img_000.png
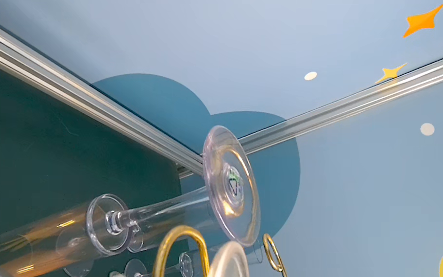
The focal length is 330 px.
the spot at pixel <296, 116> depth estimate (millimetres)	823
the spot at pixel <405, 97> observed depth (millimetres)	766
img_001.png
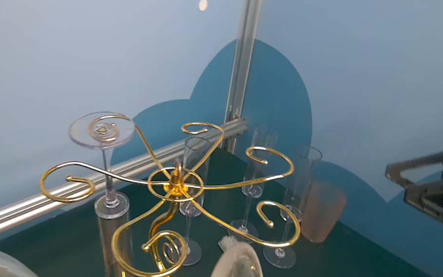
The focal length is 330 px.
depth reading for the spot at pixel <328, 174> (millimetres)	886
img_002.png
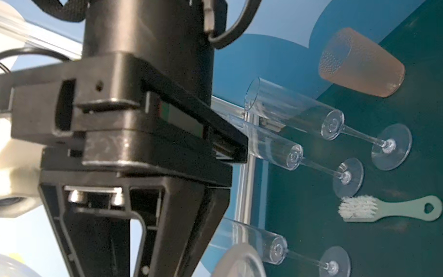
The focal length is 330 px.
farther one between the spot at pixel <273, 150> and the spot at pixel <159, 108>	spot at pixel <273, 150>
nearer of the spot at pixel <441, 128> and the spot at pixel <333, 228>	spot at pixel <441, 128>
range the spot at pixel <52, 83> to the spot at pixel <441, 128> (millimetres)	501
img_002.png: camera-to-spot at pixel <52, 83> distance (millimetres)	97
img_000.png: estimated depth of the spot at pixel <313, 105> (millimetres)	797
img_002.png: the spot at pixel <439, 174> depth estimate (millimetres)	441
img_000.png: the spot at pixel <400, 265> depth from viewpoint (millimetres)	680
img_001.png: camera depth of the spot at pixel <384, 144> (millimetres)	777
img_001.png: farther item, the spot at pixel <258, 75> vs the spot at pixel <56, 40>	spot at pixel <258, 75>
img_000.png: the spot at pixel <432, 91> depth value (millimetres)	748
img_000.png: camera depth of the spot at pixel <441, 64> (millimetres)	725
